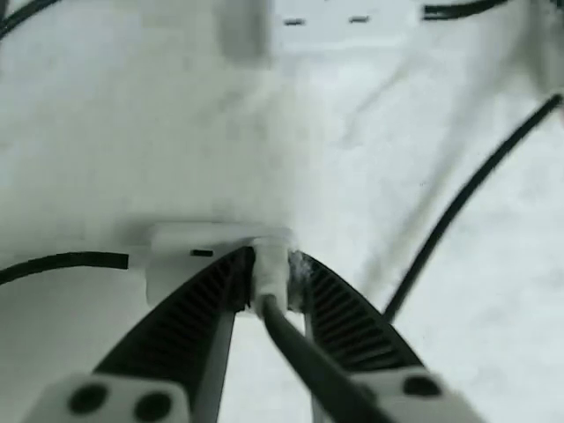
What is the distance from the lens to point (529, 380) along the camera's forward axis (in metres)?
0.170

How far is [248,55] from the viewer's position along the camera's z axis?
15.5 cm

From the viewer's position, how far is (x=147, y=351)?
0.286 feet

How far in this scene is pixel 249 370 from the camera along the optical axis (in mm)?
156

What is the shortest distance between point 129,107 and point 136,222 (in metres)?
0.043

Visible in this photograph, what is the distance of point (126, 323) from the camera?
15.0cm

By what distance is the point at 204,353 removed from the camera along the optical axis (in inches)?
3.50

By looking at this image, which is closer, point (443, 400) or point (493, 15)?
point (443, 400)

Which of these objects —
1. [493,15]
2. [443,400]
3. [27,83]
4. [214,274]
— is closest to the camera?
[443,400]

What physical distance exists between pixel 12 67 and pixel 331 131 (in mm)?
119

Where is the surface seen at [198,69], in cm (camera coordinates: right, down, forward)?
(-3.0, -5.2, 15.2)

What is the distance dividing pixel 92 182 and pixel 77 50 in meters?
0.048

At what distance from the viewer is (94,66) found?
147 millimetres

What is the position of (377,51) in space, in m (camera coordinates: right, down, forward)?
(0.040, -0.062, 0.161)

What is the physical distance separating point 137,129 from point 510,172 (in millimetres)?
152

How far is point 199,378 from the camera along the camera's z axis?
3.21 inches

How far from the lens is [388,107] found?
162 mm

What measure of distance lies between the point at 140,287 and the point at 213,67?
8.8 centimetres

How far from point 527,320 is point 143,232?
0.532 ft

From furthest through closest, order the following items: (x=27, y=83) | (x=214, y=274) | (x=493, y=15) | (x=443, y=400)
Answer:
(x=493, y=15)
(x=27, y=83)
(x=214, y=274)
(x=443, y=400)

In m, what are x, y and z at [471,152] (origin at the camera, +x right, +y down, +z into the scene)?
(0.081, -0.022, 0.166)

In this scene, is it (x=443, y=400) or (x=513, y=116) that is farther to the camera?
(x=513, y=116)
